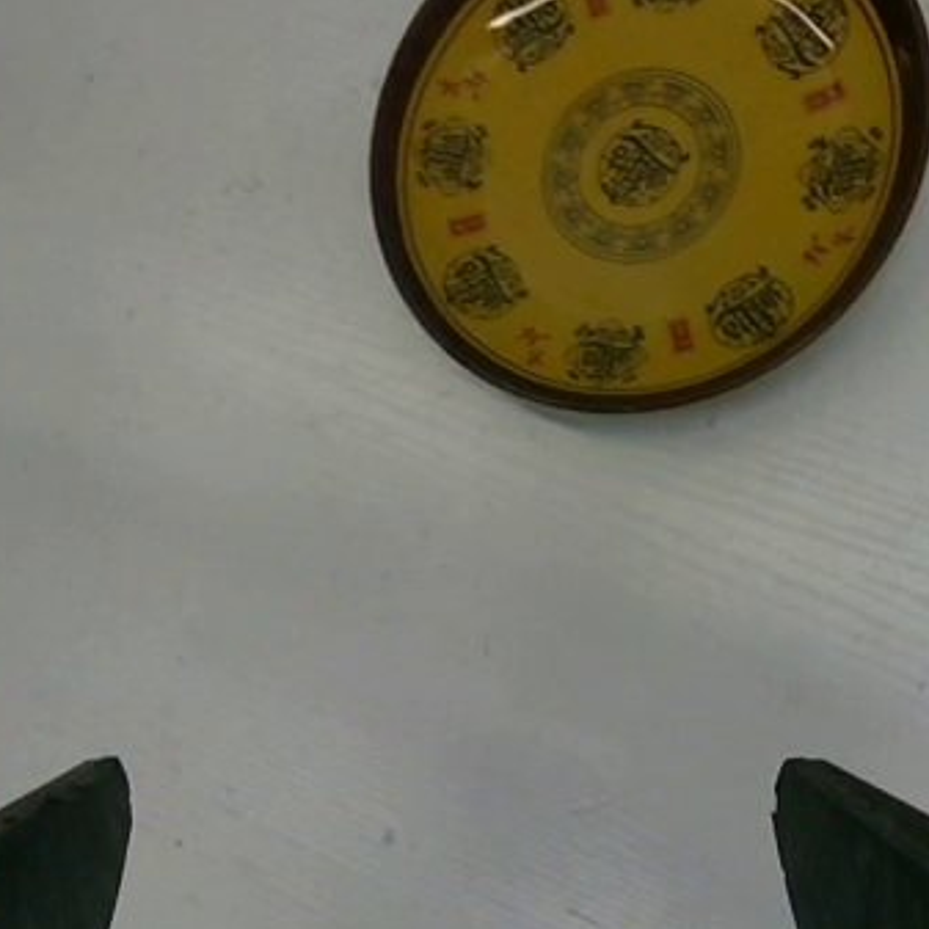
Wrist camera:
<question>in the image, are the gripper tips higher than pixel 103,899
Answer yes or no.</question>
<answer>yes</answer>
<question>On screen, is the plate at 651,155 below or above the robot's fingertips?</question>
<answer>above</answer>
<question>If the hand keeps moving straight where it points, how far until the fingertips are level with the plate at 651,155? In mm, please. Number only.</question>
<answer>212</answer>
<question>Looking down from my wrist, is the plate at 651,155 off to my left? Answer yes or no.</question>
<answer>no</answer>
